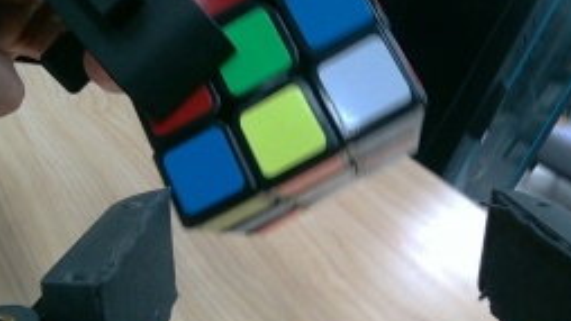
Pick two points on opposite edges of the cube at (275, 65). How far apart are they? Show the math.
Actual size ≈ 5.4 cm
Opposite edges: (148, 134), (378, 11)
Apparent size = sqrt((378 - 148)^2 + (134 - 11)^2) = 261 px
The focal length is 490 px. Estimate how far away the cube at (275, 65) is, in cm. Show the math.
Depth = focal length * actual size / apparent size = 490 * 5.4 / 261 = 10.1 cm
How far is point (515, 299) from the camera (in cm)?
9.0
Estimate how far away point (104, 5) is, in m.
0.10
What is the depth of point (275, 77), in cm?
10.1
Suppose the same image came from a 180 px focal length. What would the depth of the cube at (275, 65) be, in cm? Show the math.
Depth = focal length * actual size / apparent size = 180 * 5.4 / 261 = 3.7 cm
